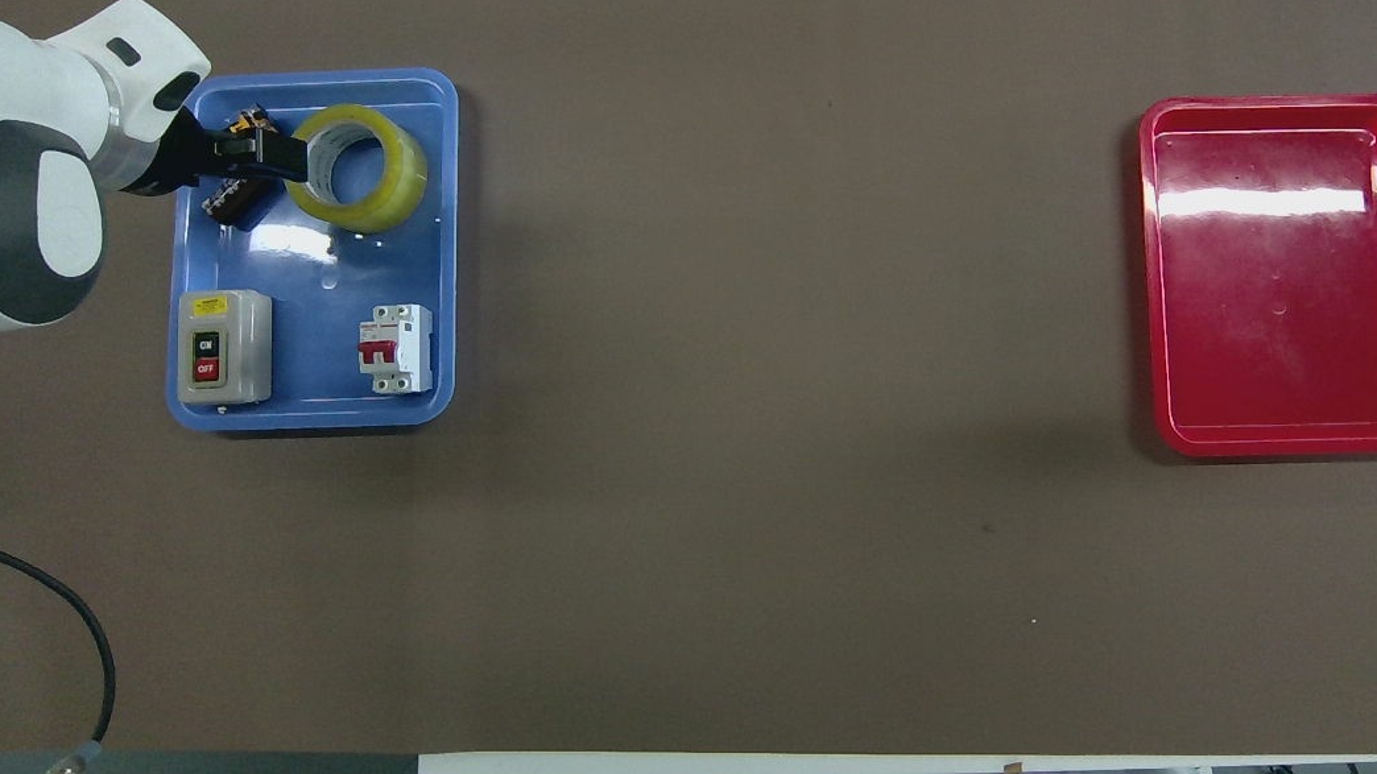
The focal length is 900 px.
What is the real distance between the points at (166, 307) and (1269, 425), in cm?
103.4
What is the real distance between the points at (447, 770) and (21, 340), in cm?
56.7
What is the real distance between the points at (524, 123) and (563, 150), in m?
0.048
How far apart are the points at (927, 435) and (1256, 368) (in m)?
0.313
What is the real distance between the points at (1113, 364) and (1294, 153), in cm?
27.3
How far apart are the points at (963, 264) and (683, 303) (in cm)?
26.8
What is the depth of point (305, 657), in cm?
81.3
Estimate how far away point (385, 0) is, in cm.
88.7
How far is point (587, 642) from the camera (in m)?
0.820
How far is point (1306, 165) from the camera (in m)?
0.872
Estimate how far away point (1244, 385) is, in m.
0.845
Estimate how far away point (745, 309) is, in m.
0.856
